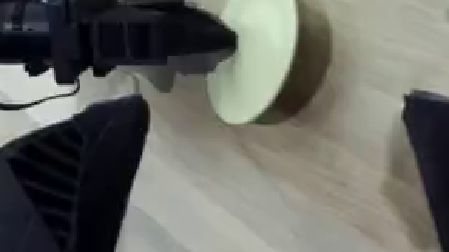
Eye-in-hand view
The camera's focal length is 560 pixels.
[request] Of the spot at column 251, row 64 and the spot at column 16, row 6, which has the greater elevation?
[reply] the spot at column 16, row 6
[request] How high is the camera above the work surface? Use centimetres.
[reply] 36.5 centimetres
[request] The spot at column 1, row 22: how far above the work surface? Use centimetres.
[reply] 12.5 centimetres
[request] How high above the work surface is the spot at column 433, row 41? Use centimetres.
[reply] 0.0 centimetres
